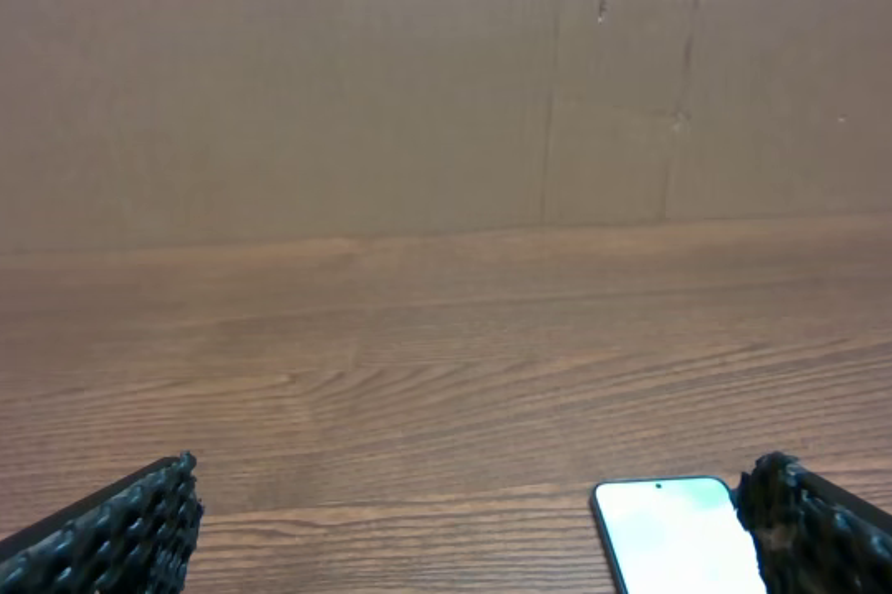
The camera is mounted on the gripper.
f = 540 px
the phone relative to gripper (centimeters)	right 11, down 16 and forward 11
